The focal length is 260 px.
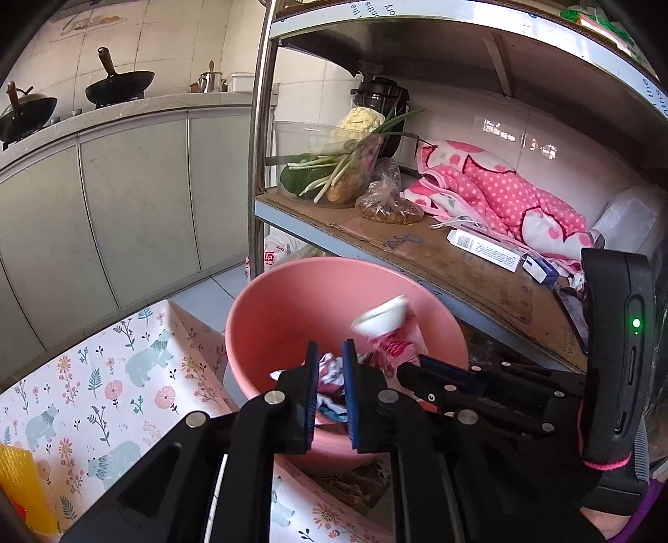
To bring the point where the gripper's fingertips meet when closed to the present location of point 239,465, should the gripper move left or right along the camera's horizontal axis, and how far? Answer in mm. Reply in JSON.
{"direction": "left", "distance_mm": 22}

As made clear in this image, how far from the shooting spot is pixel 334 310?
34.5 centimetres

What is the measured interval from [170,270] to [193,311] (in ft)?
0.623

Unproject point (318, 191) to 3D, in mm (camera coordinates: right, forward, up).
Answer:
(-25, 444, 168)

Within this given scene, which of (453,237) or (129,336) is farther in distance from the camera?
(453,237)

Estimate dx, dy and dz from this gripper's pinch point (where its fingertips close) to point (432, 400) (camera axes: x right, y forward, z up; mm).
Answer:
(56, -7, -29)

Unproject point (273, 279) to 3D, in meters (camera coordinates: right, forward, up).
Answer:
(-0.063, 0.272, 0.005)

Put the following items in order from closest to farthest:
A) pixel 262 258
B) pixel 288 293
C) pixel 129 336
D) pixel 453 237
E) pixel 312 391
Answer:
pixel 312 391
pixel 129 336
pixel 288 293
pixel 453 237
pixel 262 258

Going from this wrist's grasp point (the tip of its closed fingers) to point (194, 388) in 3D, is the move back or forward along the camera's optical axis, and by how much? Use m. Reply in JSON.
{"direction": "forward", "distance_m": 0.047}

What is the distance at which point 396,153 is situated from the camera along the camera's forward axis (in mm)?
655

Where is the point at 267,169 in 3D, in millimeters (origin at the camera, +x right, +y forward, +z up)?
(-137, 498, 244)

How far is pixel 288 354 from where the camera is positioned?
1.109ft

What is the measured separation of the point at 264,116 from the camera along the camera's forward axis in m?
0.417

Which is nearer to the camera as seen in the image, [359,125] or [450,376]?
[450,376]

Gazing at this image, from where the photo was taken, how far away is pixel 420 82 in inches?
20.02

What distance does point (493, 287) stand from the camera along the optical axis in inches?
11.91

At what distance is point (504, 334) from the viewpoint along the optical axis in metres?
0.275

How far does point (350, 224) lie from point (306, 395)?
14.12 inches

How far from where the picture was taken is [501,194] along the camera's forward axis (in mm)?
430

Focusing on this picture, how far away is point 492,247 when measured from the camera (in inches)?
13.78

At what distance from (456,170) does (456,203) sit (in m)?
0.082

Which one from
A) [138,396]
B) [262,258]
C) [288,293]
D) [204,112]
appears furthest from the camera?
[204,112]

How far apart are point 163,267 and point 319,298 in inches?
32.10

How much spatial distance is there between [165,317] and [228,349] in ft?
0.355

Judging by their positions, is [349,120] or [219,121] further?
[219,121]

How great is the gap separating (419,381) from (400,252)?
0.748 ft

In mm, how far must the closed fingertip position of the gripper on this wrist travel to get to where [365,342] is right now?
52
